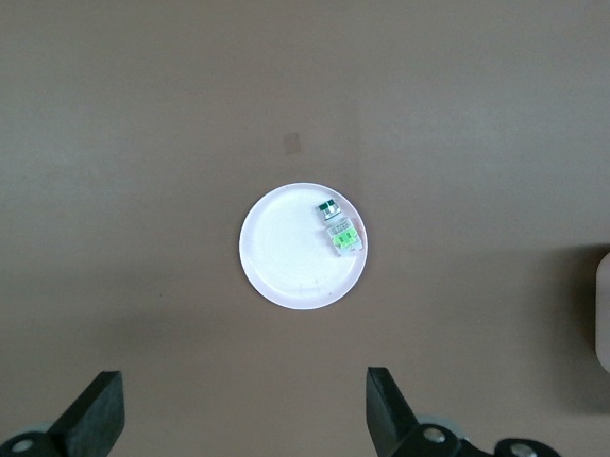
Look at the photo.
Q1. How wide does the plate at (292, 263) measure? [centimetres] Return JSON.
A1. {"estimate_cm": 18}

